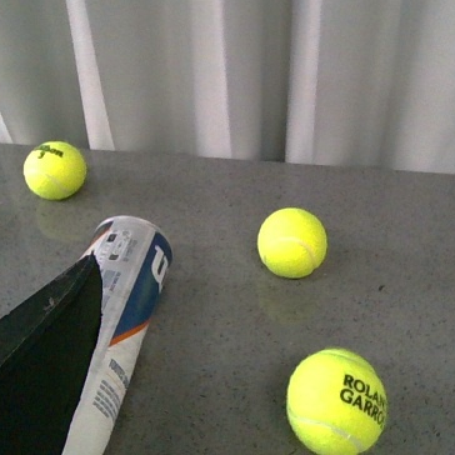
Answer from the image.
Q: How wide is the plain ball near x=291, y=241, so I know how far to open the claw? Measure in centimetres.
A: 6.7
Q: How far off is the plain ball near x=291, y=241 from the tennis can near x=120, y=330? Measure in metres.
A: 0.167
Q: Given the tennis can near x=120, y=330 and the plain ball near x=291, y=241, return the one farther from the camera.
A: plain ball
